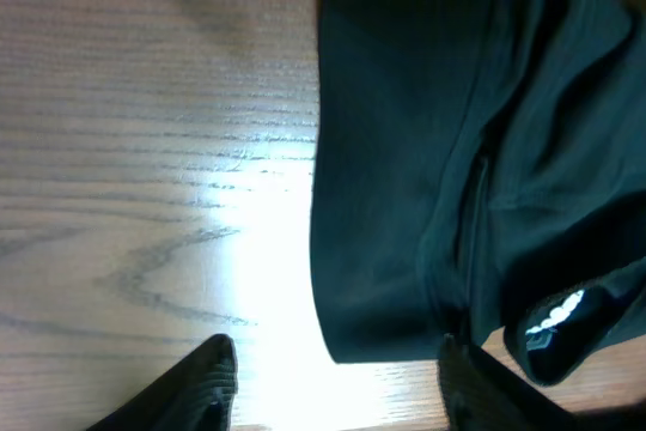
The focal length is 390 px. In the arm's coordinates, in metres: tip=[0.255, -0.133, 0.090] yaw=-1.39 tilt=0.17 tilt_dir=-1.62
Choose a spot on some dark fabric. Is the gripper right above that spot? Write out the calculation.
Dark fabric: pixel (517, 177)
Going straight down, the gripper lands at: (301, 186)
Error right in the image: about 0.108 m
Error up in the image: about 0.001 m
Image right, in the arm's axes = (cos(yaw), sin(yaw)) = (cos(-1.39), sin(-1.39)) = (0.180, -0.984)
Image up, in the arm's axes = (-sin(yaw), cos(yaw)) = (0.984, 0.180)
Move = error right * image right + error up * image up = 0.108 * (0.180, -0.984) + 0.001 * (0.984, 0.180) = (0.020, -0.106) m
Goal = tip + move = (0.255, -0.133) + (0.020, -0.106) = (0.275, -0.239) m
Distance to move = sqrt(0.020^2 + (-0.106)^2) = 0.108 m
Lined up (within 0.02 m)? 0.108 >= 0.02, so no
